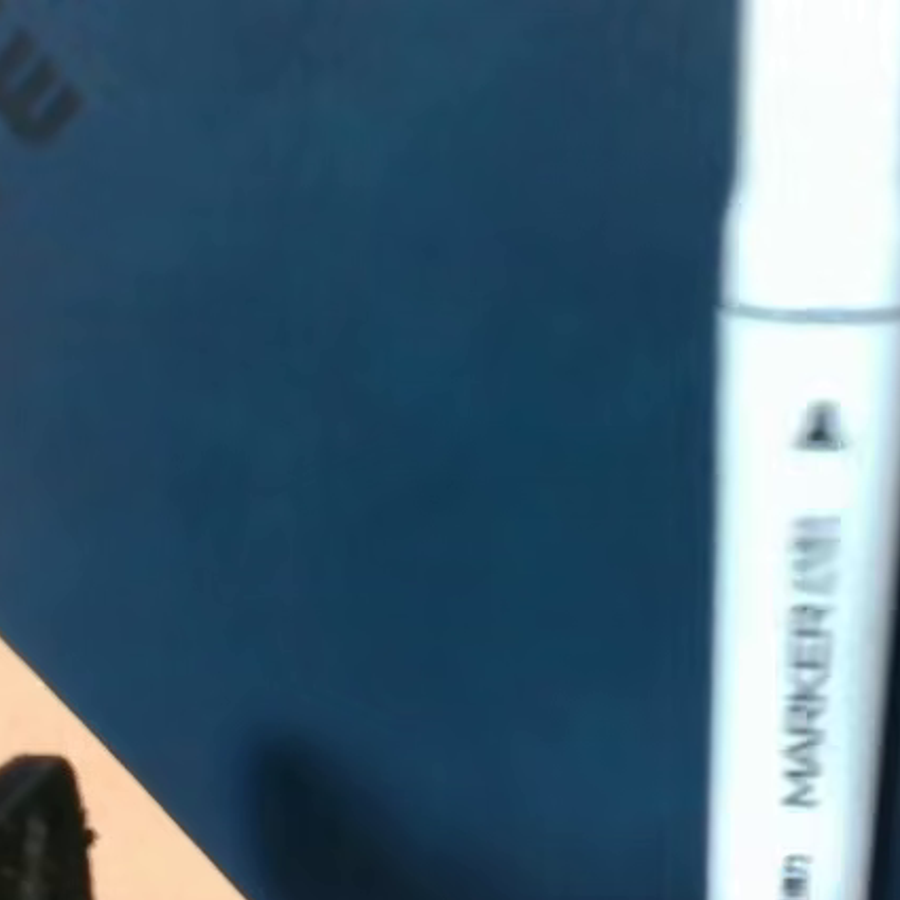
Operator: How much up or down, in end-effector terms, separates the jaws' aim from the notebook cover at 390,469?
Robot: 2.7 centimeters up
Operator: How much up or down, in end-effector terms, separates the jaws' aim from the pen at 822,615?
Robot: 2.1 centimeters up
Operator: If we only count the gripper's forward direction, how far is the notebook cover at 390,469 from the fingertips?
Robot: 2.9 centimeters
